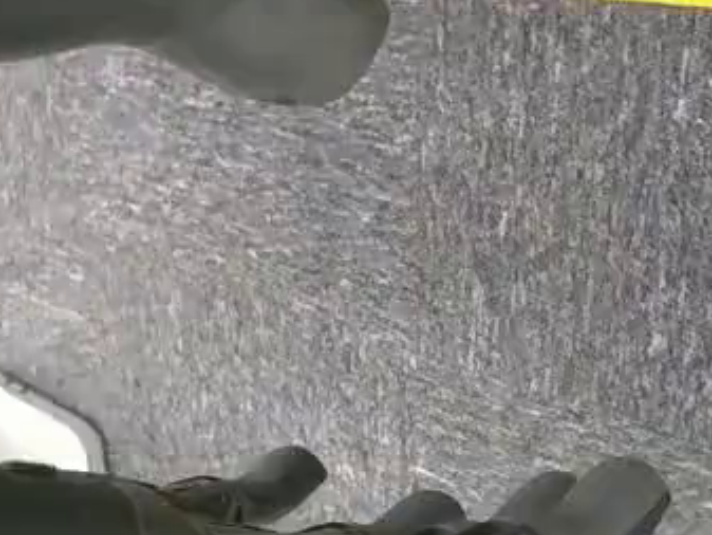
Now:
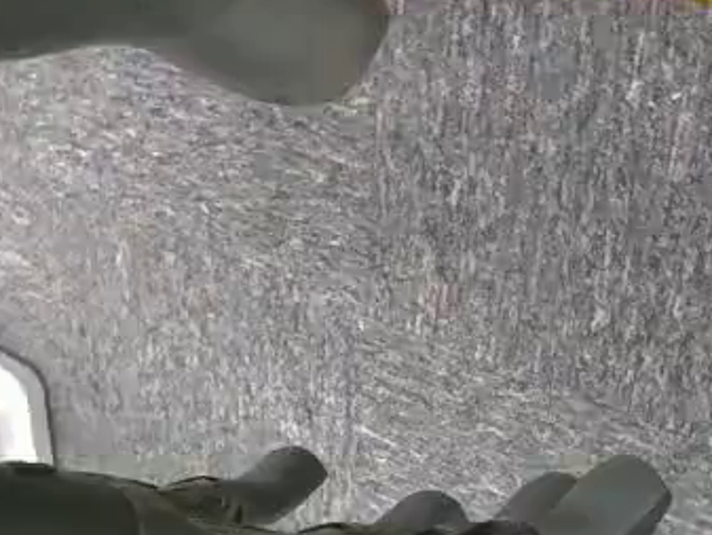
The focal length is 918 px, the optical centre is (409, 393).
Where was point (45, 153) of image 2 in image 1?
[98, 209]
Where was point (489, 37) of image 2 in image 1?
[530, 65]
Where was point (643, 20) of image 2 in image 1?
[686, 37]
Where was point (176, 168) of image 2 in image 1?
[225, 215]
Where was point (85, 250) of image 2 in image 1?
[138, 302]
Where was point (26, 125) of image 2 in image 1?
[79, 183]
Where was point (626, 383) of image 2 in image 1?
[687, 409]
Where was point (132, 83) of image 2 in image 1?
[179, 135]
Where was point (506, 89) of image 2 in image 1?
[549, 117]
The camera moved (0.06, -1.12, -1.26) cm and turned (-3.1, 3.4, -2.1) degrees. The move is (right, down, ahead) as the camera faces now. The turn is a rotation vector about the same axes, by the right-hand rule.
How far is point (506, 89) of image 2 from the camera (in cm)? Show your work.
In image 1: (549, 117)
Lens distortion: small
Without the rotation = (549, 117) rotated by (3.1, -3.4, 2.1) degrees = (507, 69)
Parallax in y = 69 - 89 = -20 px
Pixels from centre = 69 - 393 = -324 px
Depth = (focal length * move down - pixels from centre * move ahead) / parallax = (918 * (-1.12) - (-324) * (-1.26)) / (-20) = (-1028.16 - 408.24) / (-20) = -1436.4 / (-20) = 71.8 cm
